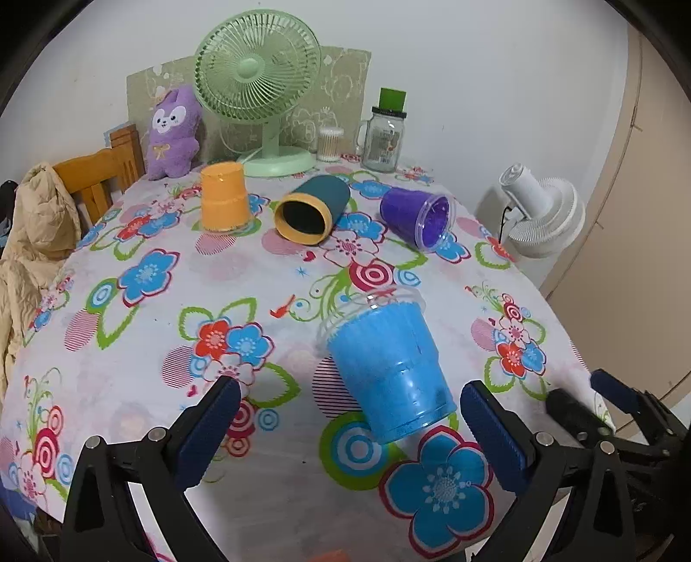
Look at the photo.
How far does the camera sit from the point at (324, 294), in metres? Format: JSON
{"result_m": 0.249}
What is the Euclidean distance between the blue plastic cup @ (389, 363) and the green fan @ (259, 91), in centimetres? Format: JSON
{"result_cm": 42.5}
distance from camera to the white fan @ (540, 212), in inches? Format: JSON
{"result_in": 22.6}
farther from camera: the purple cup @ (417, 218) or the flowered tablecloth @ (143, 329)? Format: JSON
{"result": "purple cup"}
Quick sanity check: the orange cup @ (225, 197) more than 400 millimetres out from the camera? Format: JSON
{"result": false}
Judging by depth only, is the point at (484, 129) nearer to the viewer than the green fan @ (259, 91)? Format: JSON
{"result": false}
